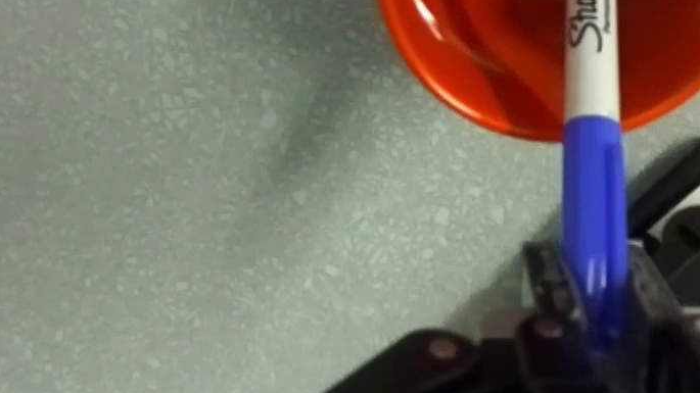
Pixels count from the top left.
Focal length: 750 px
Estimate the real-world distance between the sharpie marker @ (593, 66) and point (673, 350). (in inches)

Best guess: 2.7 inches.

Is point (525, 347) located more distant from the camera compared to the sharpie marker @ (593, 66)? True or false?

False

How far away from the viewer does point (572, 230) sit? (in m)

0.153 meters, roughly.

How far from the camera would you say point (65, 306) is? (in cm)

33.2 centimeters or so.

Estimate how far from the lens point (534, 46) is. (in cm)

21.5 centimeters from the camera.

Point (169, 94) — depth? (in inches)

Roughly 10.9 inches from the viewpoint.

